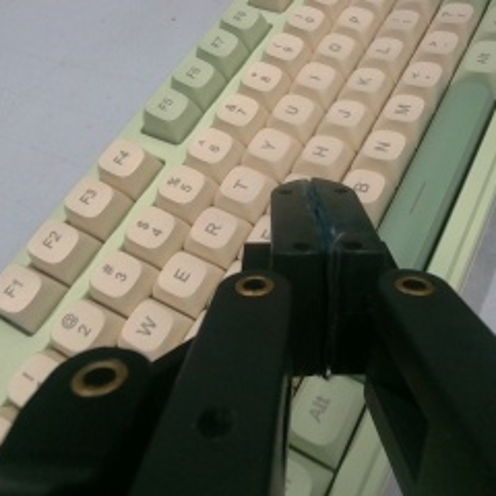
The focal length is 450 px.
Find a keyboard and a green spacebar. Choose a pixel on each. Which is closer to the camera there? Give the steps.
Keyboard: at (368, 94), depth ~ 16.8 cm
Green spacebar: at (414, 222), depth ~ 13.9 cm
Compare the depths: 13.9 < 16.8
Closer to the camera: green spacebar
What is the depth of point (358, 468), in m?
0.11
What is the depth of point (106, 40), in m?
0.28
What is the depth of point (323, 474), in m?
0.11
